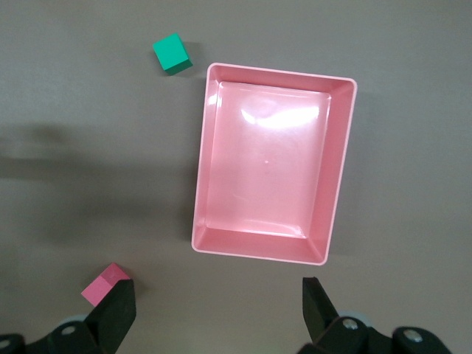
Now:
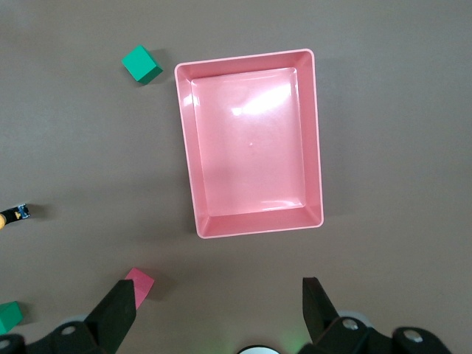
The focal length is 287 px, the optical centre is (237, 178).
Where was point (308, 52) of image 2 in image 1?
[351, 83]
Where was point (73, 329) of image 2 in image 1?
on the gripper
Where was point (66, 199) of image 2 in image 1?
[57, 175]
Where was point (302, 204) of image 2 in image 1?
[305, 236]
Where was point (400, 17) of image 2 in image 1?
[446, 68]
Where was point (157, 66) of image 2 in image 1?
[189, 59]
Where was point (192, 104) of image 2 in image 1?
[214, 106]
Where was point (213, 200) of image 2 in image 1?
[213, 211]
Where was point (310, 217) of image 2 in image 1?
[311, 251]
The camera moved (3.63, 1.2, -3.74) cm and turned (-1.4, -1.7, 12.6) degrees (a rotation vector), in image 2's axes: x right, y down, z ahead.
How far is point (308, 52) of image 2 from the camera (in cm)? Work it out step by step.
Match in image 1: (351, 83)
Lens distortion: small
Corrected for the turn = (351, 83) rotated by (1.4, 1.7, -12.6) degrees = (337, 50)
Disparity in x = 337 - 308 = 29 px
Pixels from centre = 337 - 237 = 100 px
Depth = (focal length * move right - pixels from centre * move ahead) / disparity = (287 * 3.63 - 100 * (-3.74)) / 29 = (1041.81 - (-374)) / 29 = 1415.81 / 29 = 48.8 cm
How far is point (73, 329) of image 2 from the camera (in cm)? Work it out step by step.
Match in image 1: it moves with the camera, so can't triangulate
Estimated depth ≈ 10.3 cm
